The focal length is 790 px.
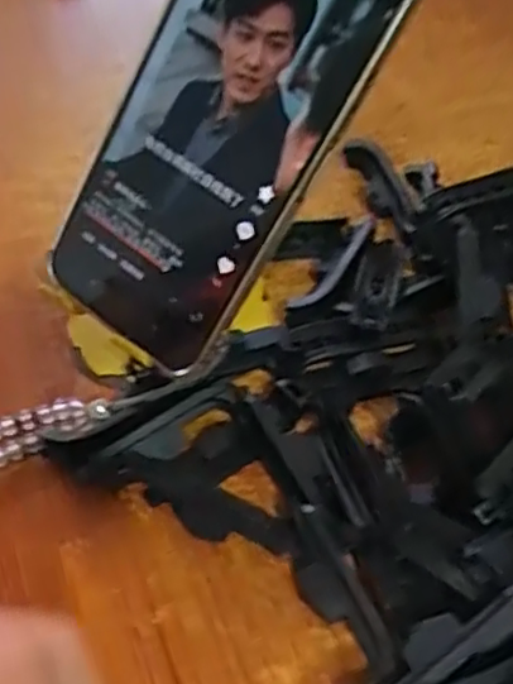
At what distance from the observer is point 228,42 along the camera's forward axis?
0.279m

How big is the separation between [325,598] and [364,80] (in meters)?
0.176

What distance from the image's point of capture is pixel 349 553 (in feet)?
0.951

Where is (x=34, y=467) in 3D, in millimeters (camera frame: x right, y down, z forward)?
(-89, 50, 307)

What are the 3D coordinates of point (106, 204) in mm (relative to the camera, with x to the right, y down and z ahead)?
(-58, -53, 303)

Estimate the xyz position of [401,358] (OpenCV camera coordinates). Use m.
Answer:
(0.063, 0.007, 0.352)

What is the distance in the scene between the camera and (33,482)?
0.302 meters

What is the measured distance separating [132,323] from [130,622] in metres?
0.112

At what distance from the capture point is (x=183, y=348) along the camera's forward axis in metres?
0.299

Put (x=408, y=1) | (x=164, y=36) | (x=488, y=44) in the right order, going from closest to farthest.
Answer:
(x=408, y=1) < (x=164, y=36) < (x=488, y=44)

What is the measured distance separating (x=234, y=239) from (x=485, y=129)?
0.239 m

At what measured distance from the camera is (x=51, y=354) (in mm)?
345

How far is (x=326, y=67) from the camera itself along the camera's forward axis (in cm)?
26.9

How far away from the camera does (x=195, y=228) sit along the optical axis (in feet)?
0.958

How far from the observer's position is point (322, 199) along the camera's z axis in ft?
1.422

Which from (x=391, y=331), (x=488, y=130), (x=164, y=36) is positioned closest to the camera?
(x=164, y=36)

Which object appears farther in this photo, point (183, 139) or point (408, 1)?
point (183, 139)

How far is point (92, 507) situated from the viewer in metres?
0.297

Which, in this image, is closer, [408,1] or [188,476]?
[408,1]

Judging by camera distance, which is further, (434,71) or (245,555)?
(434,71)

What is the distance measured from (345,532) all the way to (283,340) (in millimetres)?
92

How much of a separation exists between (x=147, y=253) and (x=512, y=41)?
13.44 inches

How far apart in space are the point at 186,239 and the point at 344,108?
2.87 inches
